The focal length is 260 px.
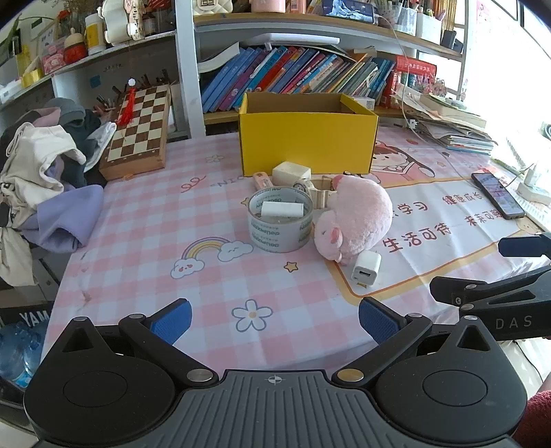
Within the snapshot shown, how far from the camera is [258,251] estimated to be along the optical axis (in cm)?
31.2

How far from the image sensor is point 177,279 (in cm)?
27.7

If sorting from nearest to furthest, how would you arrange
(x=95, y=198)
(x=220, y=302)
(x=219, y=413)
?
(x=219, y=413) < (x=220, y=302) < (x=95, y=198)

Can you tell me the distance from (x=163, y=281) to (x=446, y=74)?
112.4 cm

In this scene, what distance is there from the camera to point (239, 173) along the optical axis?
0.456 meters

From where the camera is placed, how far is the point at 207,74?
59.6 centimetres

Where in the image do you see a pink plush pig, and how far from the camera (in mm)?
(355, 215), 263 mm

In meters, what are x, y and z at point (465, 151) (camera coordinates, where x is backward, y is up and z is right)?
(-0.612, 0.271, 0.595)

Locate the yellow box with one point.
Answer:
(307, 138)

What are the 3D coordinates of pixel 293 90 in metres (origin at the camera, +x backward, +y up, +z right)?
(-0.666, 0.433, 0.051)

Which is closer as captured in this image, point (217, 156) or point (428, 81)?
point (217, 156)

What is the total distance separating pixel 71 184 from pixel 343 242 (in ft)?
1.609

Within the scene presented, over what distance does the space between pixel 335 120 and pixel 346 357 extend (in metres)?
0.345

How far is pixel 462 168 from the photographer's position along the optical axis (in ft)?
1.696

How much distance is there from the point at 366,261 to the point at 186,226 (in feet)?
0.793

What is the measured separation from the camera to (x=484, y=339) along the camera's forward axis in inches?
2.48

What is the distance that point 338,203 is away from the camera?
281 mm

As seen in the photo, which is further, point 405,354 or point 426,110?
point 426,110

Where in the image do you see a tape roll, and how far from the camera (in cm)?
(281, 221), 30.3 cm

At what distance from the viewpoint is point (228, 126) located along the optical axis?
0.655 metres
